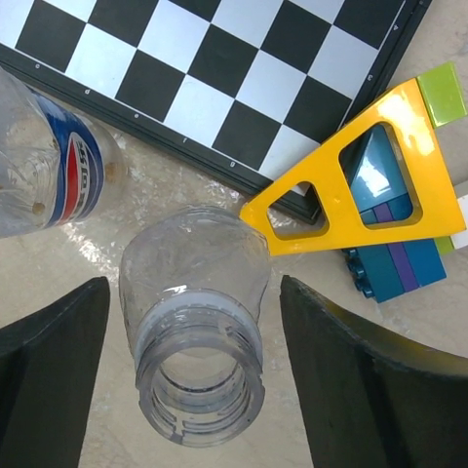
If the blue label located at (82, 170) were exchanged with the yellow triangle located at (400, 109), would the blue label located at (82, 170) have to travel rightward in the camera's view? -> yes
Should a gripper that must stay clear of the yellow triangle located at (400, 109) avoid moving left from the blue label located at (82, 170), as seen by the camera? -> no
